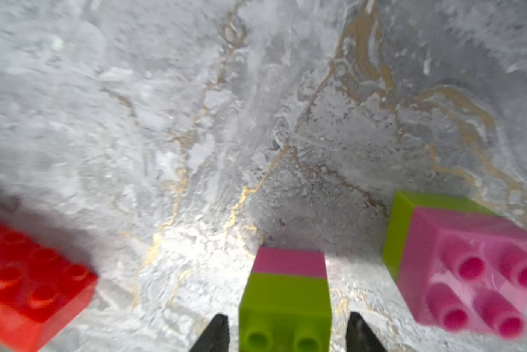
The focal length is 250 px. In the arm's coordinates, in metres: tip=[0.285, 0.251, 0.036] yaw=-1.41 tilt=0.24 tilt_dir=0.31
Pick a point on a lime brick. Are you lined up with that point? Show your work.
Lime brick: pixel (286, 313)
Going straight down, the gripper lands at: (290, 329)
Error right in the image ≈ -0.002 m
Error up in the image ≈ 0.014 m
Image right, in the arm's axes = (cos(yaw), sin(yaw)) = (cos(-1.41), sin(-1.41)) = (0.160, -0.987)
Image up, in the arm's axes = (-sin(yaw), cos(yaw)) = (0.987, 0.160)
Move = error right * image right + error up * image up = -0.002 * (0.160, -0.987) + 0.014 * (0.987, 0.160) = (0.013, 0.004) m
New position = tip + move = (0.285, 0.251) + (0.013, 0.004) = (0.298, 0.255) m
Length of the move = sqrt(0.013^2 + 0.004^2) = 0.014 m
Lined up (within 0.02 m)? 0.014 < 0.02, so yes
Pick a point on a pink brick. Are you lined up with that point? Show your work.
Pink brick: pixel (474, 270)
Going straight down, the gripper lands at: (290, 329)
Error right in the image ≈ 0.055 m
Error up in the image ≈ 0.031 m
Image right, in the arm's axes = (cos(yaw), sin(yaw)) = (cos(-1.41), sin(-1.41)) = (0.160, -0.987)
Image up, in the arm's axes = (-sin(yaw), cos(yaw)) = (0.987, 0.160)
Move = error right * image right + error up * image up = 0.055 * (0.160, -0.987) + 0.031 * (0.987, 0.160) = (0.039, -0.049) m
New position = tip + move = (0.285, 0.251) + (0.039, -0.049) = (0.324, 0.202) m
Length of the move = sqrt(0.039^2 + (-0.049)^2) = 0.063 m
Lined up (within 0.02 m)? 0.063 >= 0.02, so no
